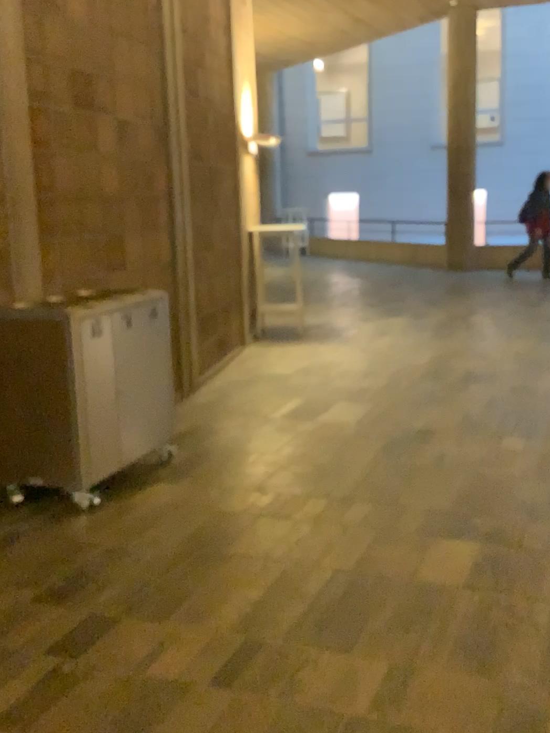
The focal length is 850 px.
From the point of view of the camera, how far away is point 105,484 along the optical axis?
464cm

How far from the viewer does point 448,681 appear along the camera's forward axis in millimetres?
2707

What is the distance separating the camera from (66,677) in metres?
2.84

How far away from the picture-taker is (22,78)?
4.50 meters

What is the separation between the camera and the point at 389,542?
12.3 feet

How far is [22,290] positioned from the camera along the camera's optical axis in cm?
462

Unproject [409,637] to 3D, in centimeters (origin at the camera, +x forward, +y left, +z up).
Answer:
(297, -46, -93)

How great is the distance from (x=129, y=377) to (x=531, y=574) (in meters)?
2.39

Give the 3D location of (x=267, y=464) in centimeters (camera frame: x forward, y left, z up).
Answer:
(482, 4, -55)

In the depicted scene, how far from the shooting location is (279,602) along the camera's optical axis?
3.26 metres

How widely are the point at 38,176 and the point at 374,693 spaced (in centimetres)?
329

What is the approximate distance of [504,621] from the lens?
305cm

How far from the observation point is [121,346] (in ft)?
15.2

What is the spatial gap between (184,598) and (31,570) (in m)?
0.74

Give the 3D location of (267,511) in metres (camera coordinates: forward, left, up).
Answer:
(4.16, 0.03, -0.70)
